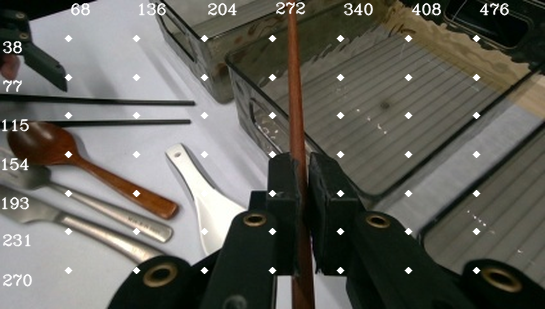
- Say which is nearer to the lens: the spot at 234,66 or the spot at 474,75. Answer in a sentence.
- Looking at the spot at 234,66 and the spot at 474,75, what sits nearer the lens is the spot at 234,66.
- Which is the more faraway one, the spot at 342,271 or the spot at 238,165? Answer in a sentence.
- Measured from the camera, the farther of the spot at 342,271 and the spot at 238,165 is the spot at 238,165.
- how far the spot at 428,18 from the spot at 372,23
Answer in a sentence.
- The Euclidean distance from the spot at 428,18 to the spot at 372,23 measures 0.076 m.
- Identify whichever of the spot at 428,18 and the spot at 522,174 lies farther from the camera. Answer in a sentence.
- Between the spot at 428,18 and the spot at 522,174, the one lying at greater depth is the spot at 428,18.
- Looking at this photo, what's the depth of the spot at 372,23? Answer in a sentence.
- From the lens, the spot at 372,23 is about 0.303 m away.
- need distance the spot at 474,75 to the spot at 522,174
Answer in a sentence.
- Taking depth into account, the spot at 474,75 and the spot at 522,174 are 0.124 m apart.
